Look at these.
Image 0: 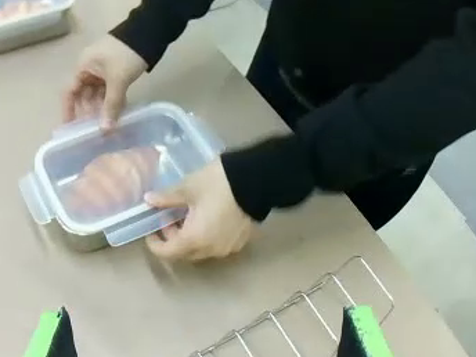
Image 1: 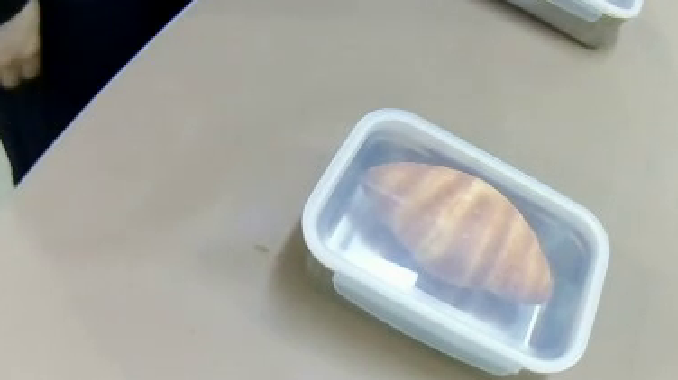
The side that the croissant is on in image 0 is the left.
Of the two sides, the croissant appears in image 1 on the right.
